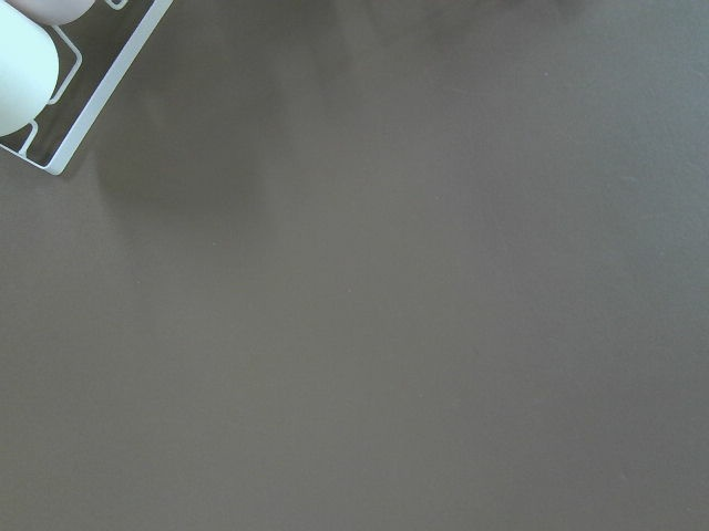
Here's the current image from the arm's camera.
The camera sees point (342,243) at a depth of 35.1 cm.
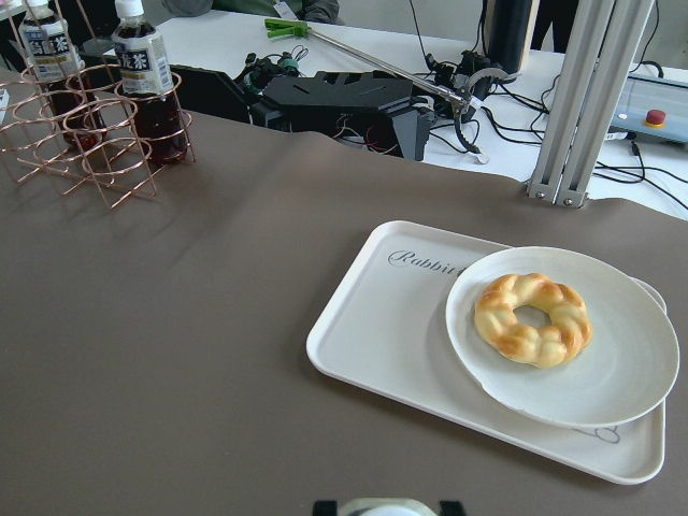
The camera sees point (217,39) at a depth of 134.8 cm.
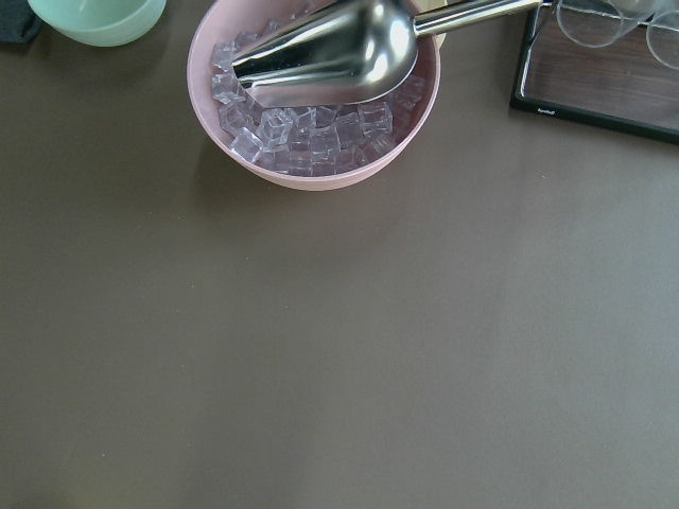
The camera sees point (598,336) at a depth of 42.3 cm.
